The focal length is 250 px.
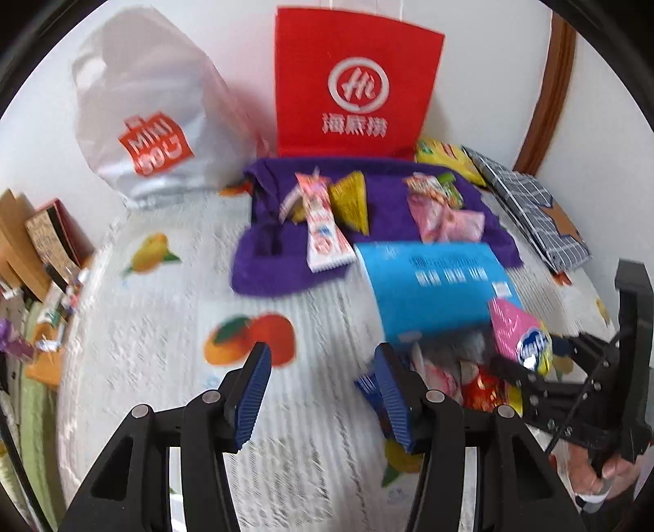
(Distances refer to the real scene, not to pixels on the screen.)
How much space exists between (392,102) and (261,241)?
0.277 metres

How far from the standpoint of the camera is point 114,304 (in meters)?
0.213

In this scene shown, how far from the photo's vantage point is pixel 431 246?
0.686 feet

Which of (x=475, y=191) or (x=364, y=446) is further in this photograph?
(x=475, y=191)

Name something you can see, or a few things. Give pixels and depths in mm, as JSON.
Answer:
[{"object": "tablecloth", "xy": [155, 327], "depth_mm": 205}]

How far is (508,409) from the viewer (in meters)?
0.061

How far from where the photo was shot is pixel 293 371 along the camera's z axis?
7.77 inches

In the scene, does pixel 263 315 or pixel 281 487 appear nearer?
pixel 281 487

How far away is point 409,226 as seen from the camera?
310mm

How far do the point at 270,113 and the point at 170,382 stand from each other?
437 mm

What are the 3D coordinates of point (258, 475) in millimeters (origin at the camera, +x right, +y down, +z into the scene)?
(-47, 141, 141)

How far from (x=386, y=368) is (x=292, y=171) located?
0.330 meters

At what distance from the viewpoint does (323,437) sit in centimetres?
16.5

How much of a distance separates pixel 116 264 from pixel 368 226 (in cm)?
33.2

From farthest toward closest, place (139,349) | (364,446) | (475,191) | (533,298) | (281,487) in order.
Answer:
(475,191) → (533,298) → (139,349) → (364,446) → (281,487)

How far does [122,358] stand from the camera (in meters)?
0.181

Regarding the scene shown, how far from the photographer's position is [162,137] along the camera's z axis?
23.2 centimetres

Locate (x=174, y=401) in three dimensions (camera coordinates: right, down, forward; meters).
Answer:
(-0.125, 0.098, 0.168)
